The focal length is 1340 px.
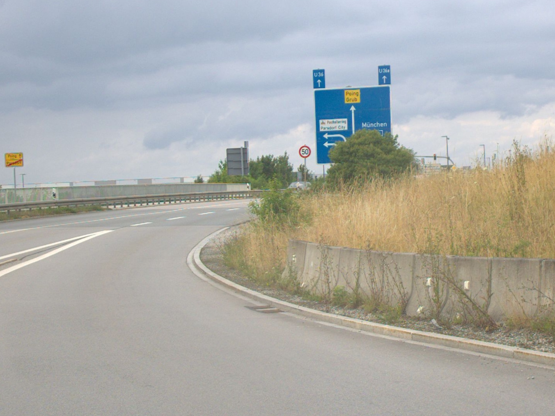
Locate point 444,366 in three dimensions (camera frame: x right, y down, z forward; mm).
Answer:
(1468, 1382, 11749)

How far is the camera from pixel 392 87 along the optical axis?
201 feet

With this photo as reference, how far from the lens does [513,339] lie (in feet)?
43.9

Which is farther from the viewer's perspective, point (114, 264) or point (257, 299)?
point (114, 264)

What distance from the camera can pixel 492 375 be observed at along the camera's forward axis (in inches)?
431

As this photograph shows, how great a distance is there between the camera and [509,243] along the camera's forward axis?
15666 millimetres

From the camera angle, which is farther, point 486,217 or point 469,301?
point 486,217

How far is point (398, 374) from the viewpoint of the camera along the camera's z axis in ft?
36.5

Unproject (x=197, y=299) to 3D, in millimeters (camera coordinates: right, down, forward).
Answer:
(-1270, 1431, 21140)

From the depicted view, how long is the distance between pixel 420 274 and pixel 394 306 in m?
0.53

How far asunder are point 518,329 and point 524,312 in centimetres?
23

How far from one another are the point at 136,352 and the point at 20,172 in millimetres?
50068

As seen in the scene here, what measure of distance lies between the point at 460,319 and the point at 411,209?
8596 mm

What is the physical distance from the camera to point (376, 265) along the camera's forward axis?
710 inches

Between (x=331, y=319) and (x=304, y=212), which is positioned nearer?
(x=331, y=319)

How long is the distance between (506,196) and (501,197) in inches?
28.3

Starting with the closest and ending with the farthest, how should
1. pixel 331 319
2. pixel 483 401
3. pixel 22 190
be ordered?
pixel 483 401 < pixel 331 319 < pixel 22 190

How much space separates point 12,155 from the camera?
6214cm

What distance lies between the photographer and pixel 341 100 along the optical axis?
62106 mm

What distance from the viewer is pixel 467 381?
1064cm

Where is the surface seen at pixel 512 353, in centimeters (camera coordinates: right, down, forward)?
(216, 133, 1228)

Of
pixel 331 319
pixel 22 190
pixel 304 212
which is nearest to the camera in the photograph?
pixel 331 319

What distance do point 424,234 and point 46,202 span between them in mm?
46085
